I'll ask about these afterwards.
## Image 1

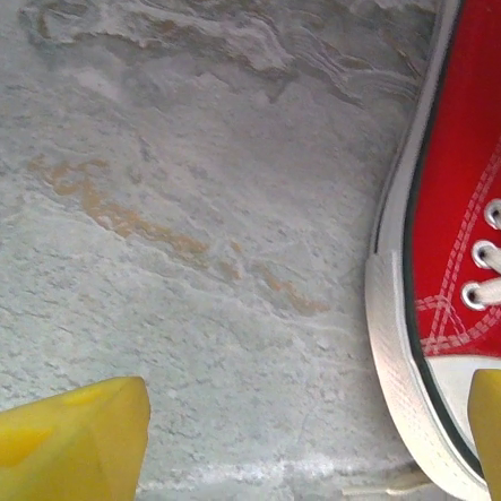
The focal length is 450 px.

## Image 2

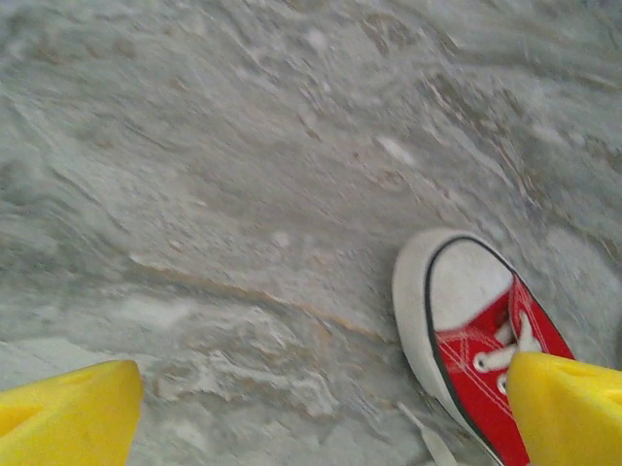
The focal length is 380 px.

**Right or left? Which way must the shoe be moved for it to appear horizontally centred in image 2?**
left

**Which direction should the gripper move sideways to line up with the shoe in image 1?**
right

